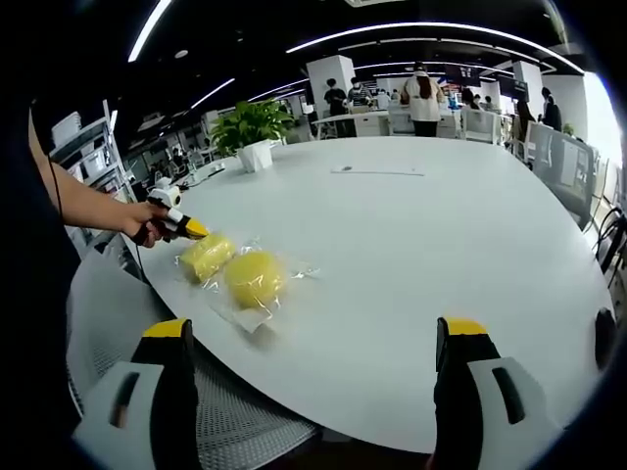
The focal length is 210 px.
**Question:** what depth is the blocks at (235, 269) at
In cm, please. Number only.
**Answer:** 27

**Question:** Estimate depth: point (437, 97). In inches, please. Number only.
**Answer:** 73

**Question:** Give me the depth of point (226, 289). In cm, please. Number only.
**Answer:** 29

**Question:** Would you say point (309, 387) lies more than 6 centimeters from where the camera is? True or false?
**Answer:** true

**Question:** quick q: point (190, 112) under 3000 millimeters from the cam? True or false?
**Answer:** false

